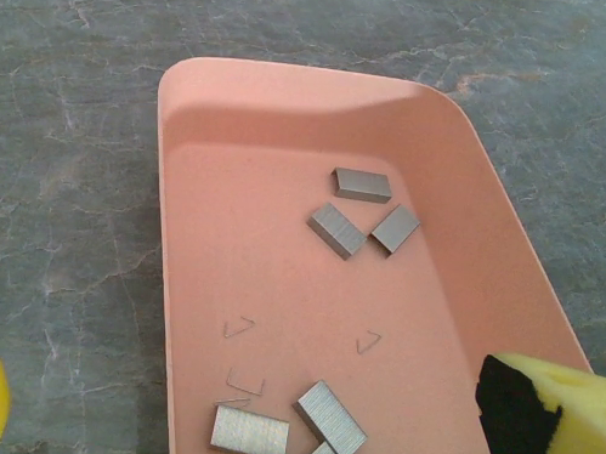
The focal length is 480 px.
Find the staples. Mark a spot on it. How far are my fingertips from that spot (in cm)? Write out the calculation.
Where the fingertips would meet: at (240, 380), depth ≈ 9.4 cm
Staples: at (347, 227), depth ≈ 20.1 cm
Ahead = object depth − fingertip depth = 20.1 − 9.4 = 10.7 cm
Right of the fingertips ≈ 4.6 cm
Down from the fingertips ≈ -2.5 cm
Total distance = √(ahead² + right² + down²) = √(10.7² + 4.6² + (-2.5)²) = 11.9 cm
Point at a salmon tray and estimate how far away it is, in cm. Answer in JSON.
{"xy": [216, 192], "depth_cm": 20.0}
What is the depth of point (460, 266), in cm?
19.5
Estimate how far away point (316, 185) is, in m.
0.216
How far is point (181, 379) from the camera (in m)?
0.157
